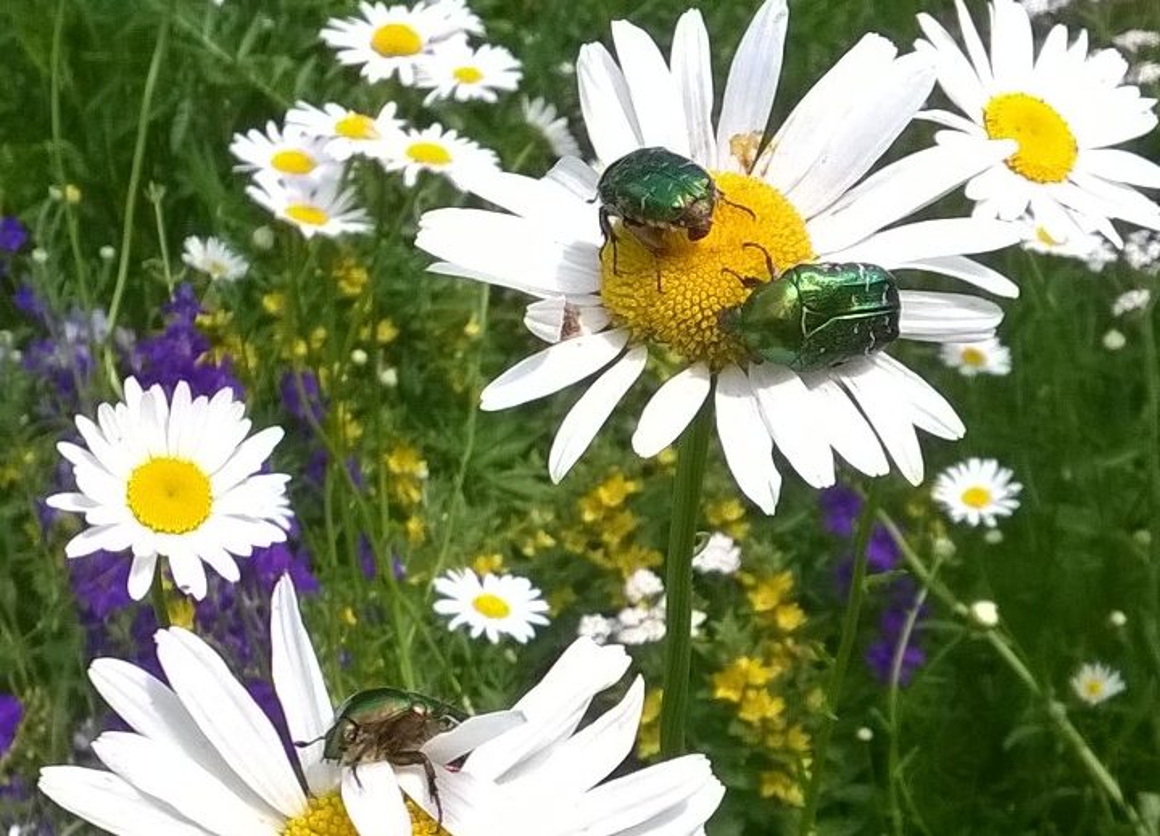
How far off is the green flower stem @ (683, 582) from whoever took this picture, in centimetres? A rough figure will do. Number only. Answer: 20
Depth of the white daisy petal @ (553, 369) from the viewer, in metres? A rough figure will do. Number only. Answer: 0.20
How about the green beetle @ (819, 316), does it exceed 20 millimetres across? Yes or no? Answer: No.
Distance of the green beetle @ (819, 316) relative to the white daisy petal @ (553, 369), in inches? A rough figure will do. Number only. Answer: 1
